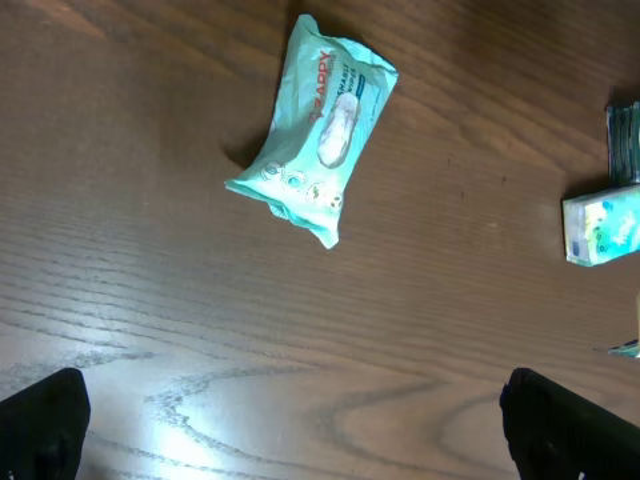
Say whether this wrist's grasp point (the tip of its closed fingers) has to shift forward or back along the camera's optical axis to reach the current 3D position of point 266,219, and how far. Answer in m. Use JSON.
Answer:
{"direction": "forward", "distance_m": 0.189}

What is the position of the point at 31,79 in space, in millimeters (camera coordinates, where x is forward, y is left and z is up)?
(228, 161, 89)

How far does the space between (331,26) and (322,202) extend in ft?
0.387

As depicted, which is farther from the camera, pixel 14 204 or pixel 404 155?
pixel 404 155

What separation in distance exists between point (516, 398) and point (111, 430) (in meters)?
0.266

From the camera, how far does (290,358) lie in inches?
11.93

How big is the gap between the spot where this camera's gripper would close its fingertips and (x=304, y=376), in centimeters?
22.3

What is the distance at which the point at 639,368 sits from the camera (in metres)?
0.422

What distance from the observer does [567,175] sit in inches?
14.22

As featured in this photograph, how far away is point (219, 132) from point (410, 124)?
133mm

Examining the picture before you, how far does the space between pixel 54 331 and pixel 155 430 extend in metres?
0.092

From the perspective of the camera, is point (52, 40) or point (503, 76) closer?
point (52, 40)

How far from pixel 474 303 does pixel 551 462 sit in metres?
0.281

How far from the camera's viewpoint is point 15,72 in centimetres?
22.5

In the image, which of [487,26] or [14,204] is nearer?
[14,204]

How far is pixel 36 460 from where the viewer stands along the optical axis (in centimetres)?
8.0

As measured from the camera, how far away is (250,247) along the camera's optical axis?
28.3 cm

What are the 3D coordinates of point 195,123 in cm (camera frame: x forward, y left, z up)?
(26.1, 7.7, 7.2)

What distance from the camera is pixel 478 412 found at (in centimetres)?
36.5

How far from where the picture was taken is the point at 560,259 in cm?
37.1

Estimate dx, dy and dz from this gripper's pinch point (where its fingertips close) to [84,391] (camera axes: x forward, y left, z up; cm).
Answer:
(0.0, 4.7, -0.1)

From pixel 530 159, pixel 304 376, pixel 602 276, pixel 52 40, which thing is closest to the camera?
pixel 52 40

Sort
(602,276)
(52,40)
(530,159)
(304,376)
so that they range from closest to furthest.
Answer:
(52,40) → (304,376) → (530,159) → (602,276)

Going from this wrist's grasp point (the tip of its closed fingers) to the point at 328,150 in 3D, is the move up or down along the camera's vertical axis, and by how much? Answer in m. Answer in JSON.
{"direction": "up", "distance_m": 0.086}

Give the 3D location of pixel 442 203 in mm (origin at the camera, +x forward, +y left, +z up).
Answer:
(326, -89, 27)

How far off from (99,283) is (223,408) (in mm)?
118

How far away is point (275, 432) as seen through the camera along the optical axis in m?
0.307
